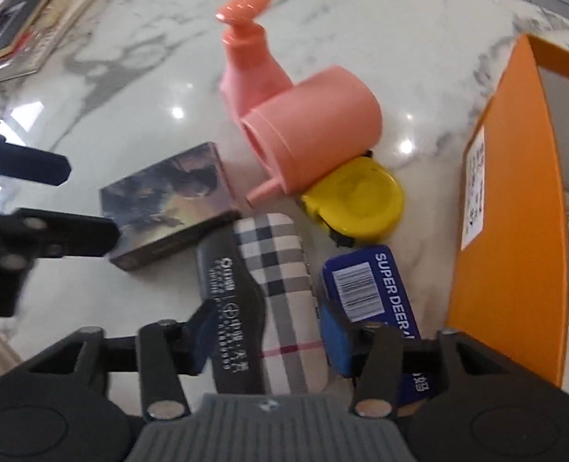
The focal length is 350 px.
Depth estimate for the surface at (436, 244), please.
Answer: ~20.4 centimetres
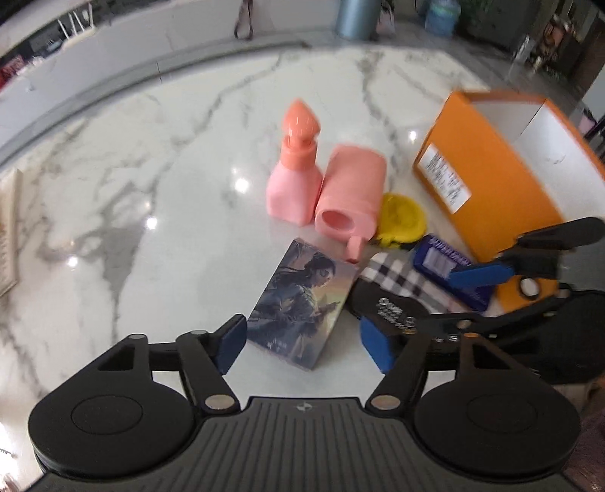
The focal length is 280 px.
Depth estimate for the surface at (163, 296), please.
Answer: ~21.2 centimetres
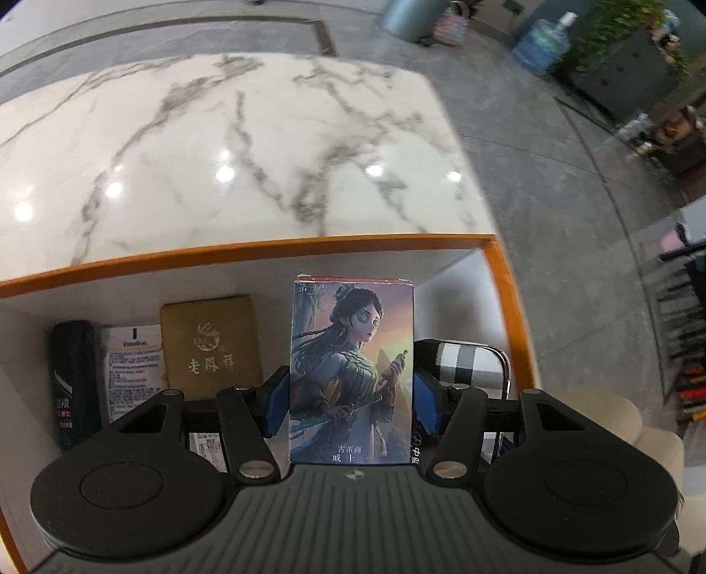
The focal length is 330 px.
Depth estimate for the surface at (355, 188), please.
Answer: ~29.5 centimetres
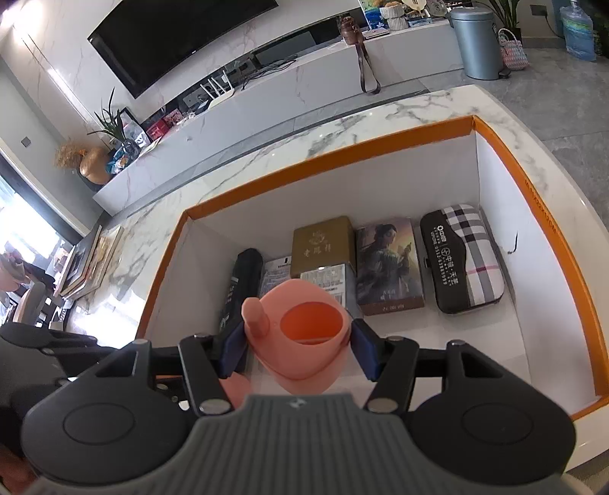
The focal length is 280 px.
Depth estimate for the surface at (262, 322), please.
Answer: ~11.8 centimetres
